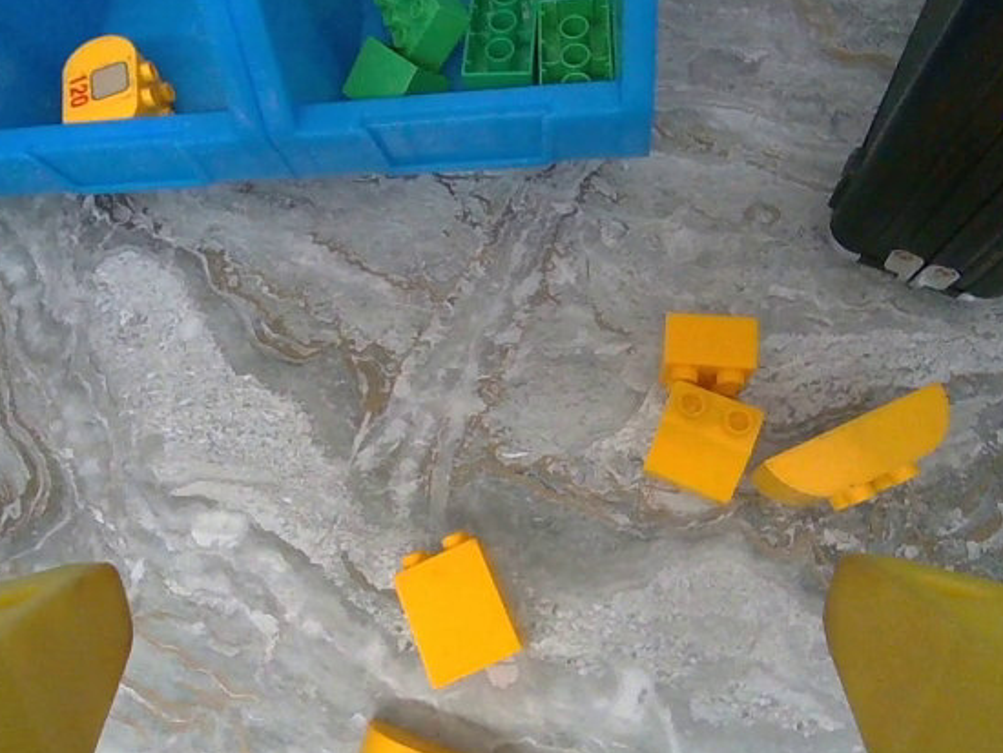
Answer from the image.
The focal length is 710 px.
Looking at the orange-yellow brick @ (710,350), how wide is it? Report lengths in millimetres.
Approximately 32 millimetres.
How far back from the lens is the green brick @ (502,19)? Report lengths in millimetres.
I'd estimate 328 millimetres.
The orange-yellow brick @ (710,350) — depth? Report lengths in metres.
0.251 metres or so.
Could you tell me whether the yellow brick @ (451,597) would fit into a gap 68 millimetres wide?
yes
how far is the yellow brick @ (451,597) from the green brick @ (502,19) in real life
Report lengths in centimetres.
approx 25.0 centimetres
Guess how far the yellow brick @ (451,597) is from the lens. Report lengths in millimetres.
The camera is 235 millimetres from the yellow brick @ (451,597).
